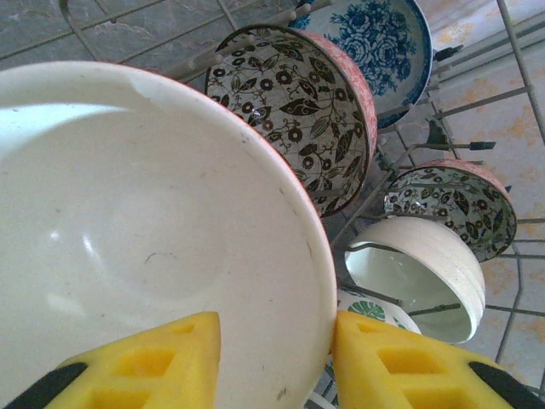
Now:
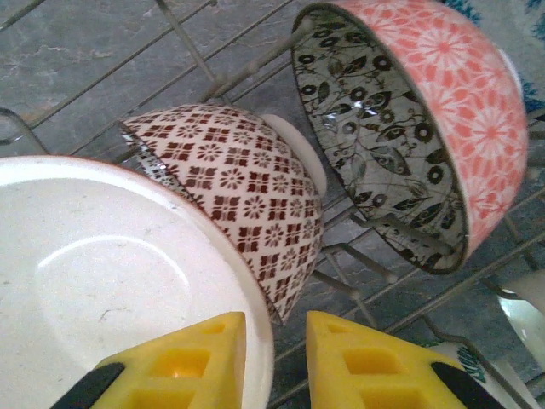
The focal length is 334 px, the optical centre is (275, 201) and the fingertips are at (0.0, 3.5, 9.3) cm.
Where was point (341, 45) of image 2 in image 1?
[243, 66]
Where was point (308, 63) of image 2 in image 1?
[219, 76]
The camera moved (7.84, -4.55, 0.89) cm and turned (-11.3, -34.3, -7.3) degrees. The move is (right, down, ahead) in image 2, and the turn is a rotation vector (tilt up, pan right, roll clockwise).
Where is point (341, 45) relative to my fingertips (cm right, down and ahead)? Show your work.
Match in image 1: (243, 66)
Lens distortion: small
Corrected for the turn = (243, 66) rotated by (11.3, 34.3, 7.3) degrees = (499, -40)
Disparity in x = 499 - 341 = 158 px
Pixels from centre = 499 - 275 = 224 px
Depth = (focal length * move right - pixels from centre * move ahead) / disparity = (334 * 7.84 - 224 * 0.89) / 158 = (2618.56 - 199.36) / 158 = 2419.2 / 158 = 15.3 cm
Right of the camera = (x - centre x) * depth / focal length = (341 - 275) * 15.3 / 334 = 3.0 cm
Down from the camera = (y - centre y) * depth / focal length = (45 - 201) * 15.3 / 334 = -7.1 cm
From the fingertips = (right, down, depth) - fingertips = (3.0, -7.1, 15.3) - (0.0, 3.5, 9.3) = (3.0, -10.6, 6.0) cm
Between the fingers? no
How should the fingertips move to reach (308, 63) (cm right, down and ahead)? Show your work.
Match in image 1: (219, 76)
Lens distortion: small
Corrected for the turn = (219, 76) rotated by (11.3, 34.3, 7.3) degrees = (461, -20)
Disparity in x = 461 - 308 = 153 px
Pixels from centre = 461 - 275 = 186 px
Depth = (focal length * move right - pixels from centre * move ahead) / disparity = (334 * 7.84 - 186 * 0.89) / 153 = (2618.56 - 165.54) / 153 = 2453.02 / 153 = 16.0 cm
Right of the camera = (x - centre x) * depth / focal length = (308 - 275) * 16.0 / 334 = 1.6 cm
Down from the camera = (y - centre y) * depth / focal length = (63 - 201) * 16.0 / 334 = -6.6 cm
From the fingertips = (right, down, depth) - fingertips = (1.6, -6.6, 16.0) - (0.0, 3.5, 9.3) = (1.6, -10.1, 6.7) cm
Between the fingers? no
